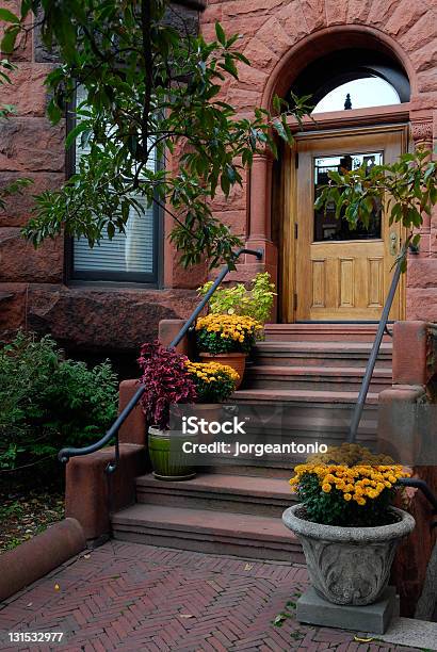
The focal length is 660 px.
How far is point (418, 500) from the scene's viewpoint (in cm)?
445

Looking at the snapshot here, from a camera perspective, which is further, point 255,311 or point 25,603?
point 255,311

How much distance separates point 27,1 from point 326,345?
5272 mm

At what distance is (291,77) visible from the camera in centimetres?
841

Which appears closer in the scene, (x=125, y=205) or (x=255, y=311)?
(x=125, y=205)

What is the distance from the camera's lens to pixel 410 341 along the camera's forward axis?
5.23 m

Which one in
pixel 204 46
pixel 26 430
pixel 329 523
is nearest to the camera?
pixel 204 46

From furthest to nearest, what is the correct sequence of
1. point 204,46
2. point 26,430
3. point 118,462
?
point 26,430, point 118,462, point 204,46

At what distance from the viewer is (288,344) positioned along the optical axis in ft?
22.8

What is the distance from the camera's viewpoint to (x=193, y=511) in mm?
5059

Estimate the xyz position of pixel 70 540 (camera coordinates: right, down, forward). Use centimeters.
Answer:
(-105, 153, 466)

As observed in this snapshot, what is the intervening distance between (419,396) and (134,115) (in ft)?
10.2

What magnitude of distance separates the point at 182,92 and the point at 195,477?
3390 mm

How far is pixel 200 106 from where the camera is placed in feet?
8.45

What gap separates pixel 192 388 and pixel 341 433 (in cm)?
131

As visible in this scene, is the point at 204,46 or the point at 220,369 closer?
the point at 204,46

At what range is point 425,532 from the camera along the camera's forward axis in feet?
15.5

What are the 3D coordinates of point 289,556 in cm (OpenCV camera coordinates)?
(48, 157, 446)

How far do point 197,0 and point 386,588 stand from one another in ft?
24.2

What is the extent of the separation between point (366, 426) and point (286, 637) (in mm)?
2312

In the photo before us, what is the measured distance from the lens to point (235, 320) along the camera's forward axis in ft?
21.1

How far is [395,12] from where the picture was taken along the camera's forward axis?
769 centimetres

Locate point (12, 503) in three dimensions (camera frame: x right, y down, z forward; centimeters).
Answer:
(-195, 168, 621)
